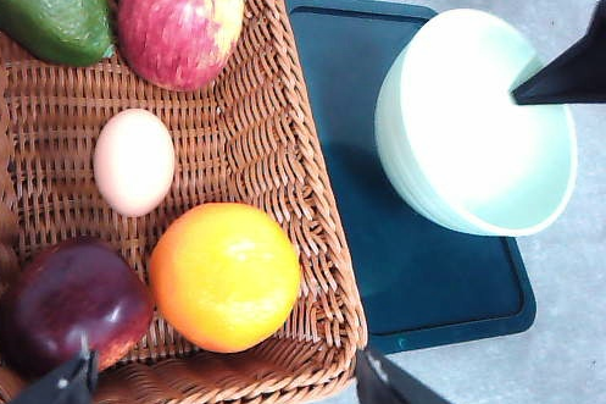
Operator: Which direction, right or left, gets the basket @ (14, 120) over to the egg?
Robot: Right.
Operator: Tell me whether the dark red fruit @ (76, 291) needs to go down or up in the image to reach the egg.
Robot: Up.
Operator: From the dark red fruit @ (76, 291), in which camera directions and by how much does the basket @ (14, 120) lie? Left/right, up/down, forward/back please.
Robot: 56 mm to the left, then 88 mm up, then 76 mm forward.
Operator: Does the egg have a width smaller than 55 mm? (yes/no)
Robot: Yes.
